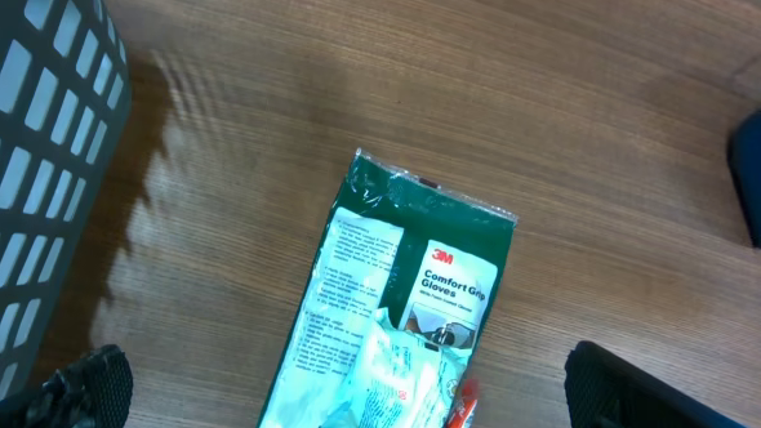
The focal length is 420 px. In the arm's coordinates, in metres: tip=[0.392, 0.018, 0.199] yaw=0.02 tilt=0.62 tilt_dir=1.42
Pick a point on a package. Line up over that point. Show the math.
Package: pixel (409, 259)
Spot straight below the gripper: (312, 310)
Offset right in the picture ≈ 0.068 m
Offset up in the picture ≈ 0.036 m
Picture right, in the arm's axes = (cos(yaw), sin(yaw)) = (cos(0.02), sin(0.02)) = (1.000, 0.020)
Picture up, in the arm's axes = (-sin(yaw), cos(yaw)) = (-0.020, 1.000)
Move = offset right × picture right + offset up × picture up = 0.068 × (1.000, 0.020) + 0.036 × (-0.020, 1.000) = (0.067, 0.037) m
Target = tip + move = (0.392, 0.018) + (0.067, 0.037) = (0.459, 0.055) m
Length of the move = √(0.067² + 0.037²) = 0.077 m
Lined up before the move (within 0.02 m)? 0.077 ≥ 0.02, so no
